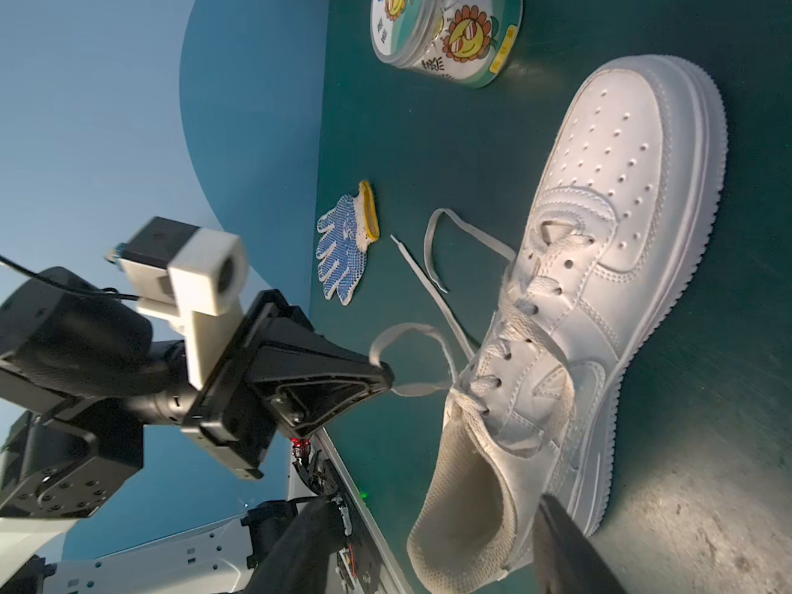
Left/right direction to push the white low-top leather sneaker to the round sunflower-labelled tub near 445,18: left.
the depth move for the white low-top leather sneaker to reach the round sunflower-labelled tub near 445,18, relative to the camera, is farther
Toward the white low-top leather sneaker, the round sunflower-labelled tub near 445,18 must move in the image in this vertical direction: down.
